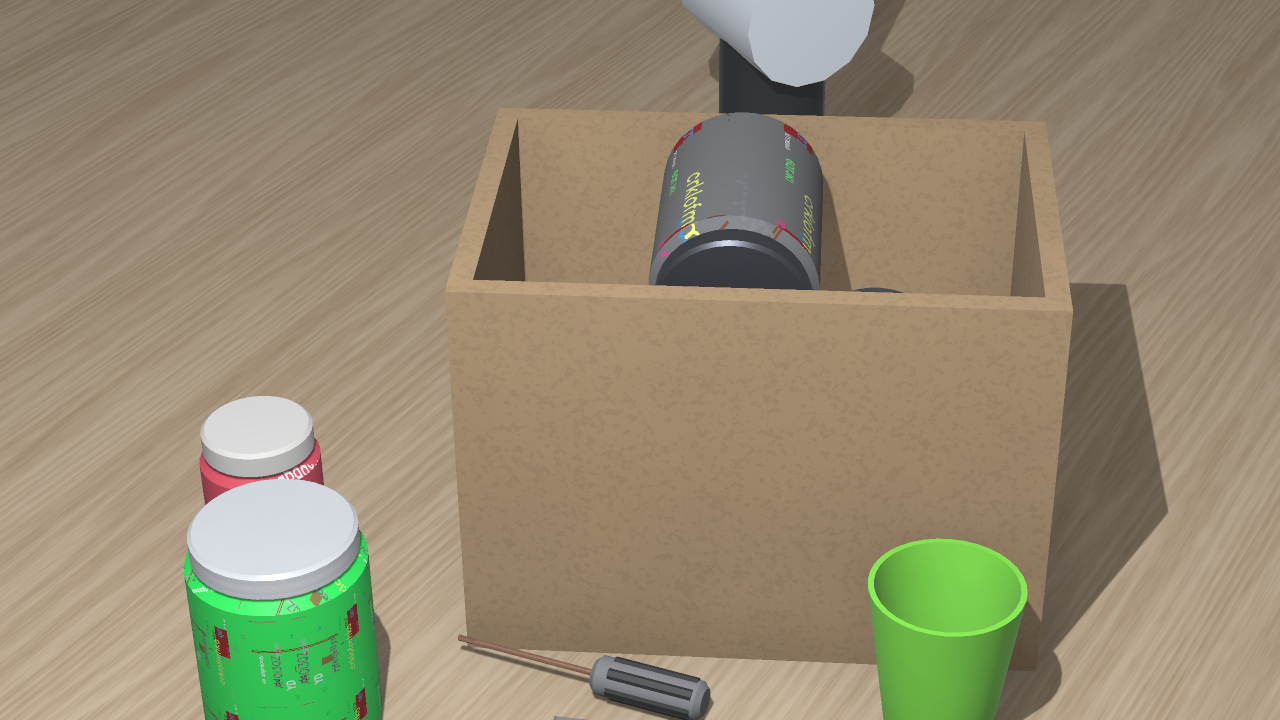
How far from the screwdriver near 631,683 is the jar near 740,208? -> I get 248 millimeters.
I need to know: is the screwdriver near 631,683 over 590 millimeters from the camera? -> Yes
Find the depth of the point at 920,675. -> Estimated at 1134 millimeters.
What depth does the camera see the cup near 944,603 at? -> That's 1189 millimeters.
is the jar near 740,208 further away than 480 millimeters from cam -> Yes
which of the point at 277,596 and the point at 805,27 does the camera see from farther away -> The point at 805,27, by depth.
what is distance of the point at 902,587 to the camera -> The camera is 1179 millimeters from the point at 902,587.
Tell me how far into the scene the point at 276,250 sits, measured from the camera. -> Around 1611 millimeters.
